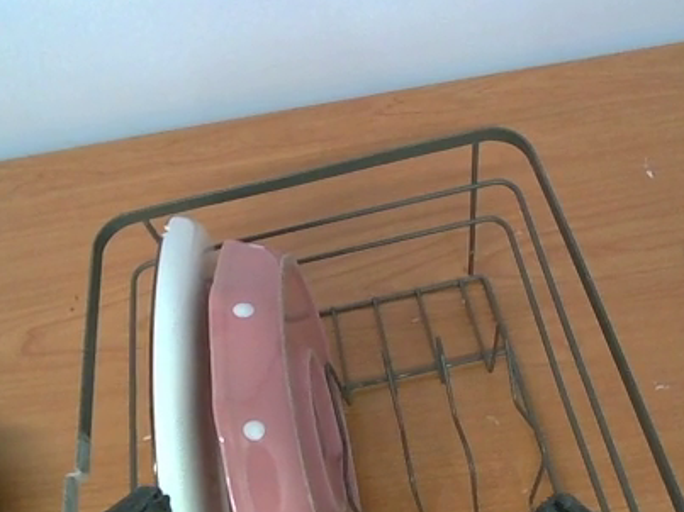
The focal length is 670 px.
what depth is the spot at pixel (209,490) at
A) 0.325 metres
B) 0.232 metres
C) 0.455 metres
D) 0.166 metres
B)
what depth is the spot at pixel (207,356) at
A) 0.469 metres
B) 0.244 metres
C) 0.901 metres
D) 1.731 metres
B)
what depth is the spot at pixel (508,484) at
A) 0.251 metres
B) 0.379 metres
B)
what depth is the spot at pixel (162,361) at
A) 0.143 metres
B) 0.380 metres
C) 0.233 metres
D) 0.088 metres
C)
